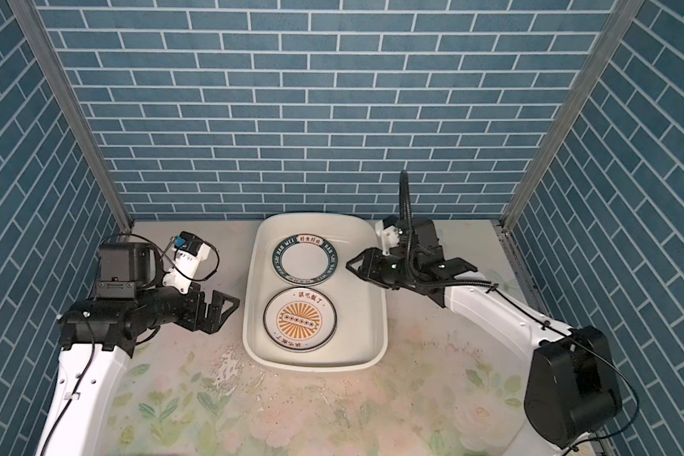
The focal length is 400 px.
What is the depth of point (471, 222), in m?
1.257
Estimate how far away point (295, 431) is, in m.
0.847
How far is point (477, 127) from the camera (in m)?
1.030
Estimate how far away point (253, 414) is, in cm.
86.4
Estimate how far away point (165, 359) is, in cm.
95.0
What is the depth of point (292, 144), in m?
1.067
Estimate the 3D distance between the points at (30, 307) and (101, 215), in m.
0.383
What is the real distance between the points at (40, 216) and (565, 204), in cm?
124.0
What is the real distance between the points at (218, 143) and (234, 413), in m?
0.675
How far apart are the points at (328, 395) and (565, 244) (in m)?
0.707
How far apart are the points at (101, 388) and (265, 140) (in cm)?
77.2
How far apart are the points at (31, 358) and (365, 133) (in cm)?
92.1
